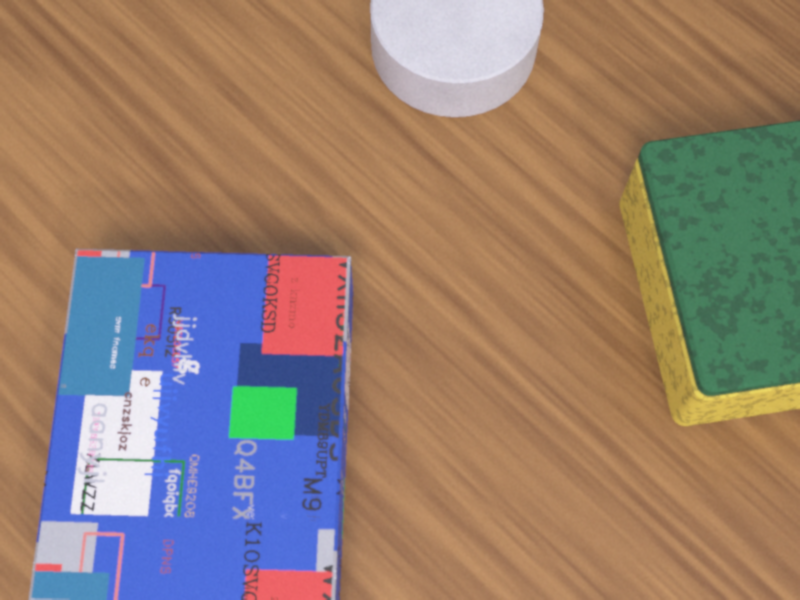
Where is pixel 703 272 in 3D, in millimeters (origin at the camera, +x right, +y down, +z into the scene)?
(77, -7, 308)

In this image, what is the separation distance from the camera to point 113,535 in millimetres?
289

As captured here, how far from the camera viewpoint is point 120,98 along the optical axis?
1.196ft

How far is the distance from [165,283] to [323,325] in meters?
0.043

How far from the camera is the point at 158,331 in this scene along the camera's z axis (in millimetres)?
308

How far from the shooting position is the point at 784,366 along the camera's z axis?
29.9 cm

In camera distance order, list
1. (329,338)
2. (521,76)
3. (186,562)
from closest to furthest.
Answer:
(186,562) < (329,338) < (521,76)

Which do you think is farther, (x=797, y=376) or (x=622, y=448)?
(x=622, y=448)

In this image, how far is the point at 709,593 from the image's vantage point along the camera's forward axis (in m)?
0.313

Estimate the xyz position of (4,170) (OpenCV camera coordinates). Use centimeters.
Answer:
(-11.7, -3.8, 35.6)

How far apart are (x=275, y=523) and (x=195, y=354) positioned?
48 millimetres

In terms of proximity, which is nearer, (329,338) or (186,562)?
(186,562)

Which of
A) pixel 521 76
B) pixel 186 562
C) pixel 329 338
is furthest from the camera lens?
pixel 521 76

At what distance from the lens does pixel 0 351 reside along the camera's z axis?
33.5 centimetres

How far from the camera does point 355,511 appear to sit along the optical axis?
0.320 metres

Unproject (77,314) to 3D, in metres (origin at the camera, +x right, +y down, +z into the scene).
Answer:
(-0.083, 0.004, 0.309)

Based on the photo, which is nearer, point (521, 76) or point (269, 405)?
point (269, 405)

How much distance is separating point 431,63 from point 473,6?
0.076ft

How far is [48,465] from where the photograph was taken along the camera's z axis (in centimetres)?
29.5

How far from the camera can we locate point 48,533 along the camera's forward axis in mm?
289

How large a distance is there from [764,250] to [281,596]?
0.489 ft

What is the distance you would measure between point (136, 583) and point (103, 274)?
8.0cm

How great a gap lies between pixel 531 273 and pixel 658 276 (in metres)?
0.039
